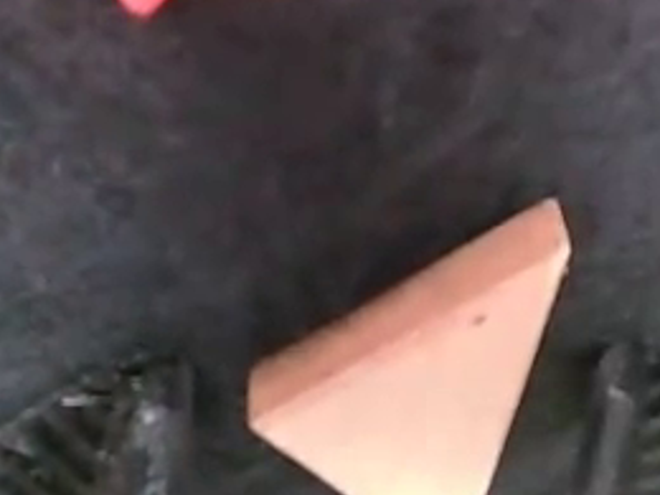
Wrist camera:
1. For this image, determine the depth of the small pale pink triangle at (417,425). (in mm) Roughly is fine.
Around 117 millimetres.
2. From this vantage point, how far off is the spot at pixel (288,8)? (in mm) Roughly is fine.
Its depth is about 91 millimetres.
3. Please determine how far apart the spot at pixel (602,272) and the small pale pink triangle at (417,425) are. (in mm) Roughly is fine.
It's about 23 millimetres.
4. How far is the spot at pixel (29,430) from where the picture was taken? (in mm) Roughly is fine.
It's roughly 105 millimetres from the lens.
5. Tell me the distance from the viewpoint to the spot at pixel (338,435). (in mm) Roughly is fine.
Maybe 116 millimetres.
